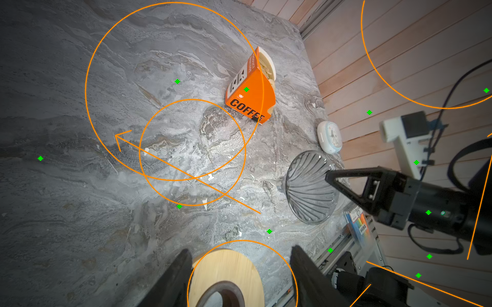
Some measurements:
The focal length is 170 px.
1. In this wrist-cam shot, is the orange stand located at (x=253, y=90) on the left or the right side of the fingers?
For alignment with the orange stand located at (x=253, y=90), the direction of travel is right.
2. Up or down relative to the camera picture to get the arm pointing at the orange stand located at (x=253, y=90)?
In the wrist camera image, pointing straight at the orange stand located at (x=253, y=90) requires the gripper to move up.
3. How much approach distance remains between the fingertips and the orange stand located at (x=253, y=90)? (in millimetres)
The forward distance from the fingertips along the approach axis to the orange stand located at (x=253, y=90) is 308 mm.
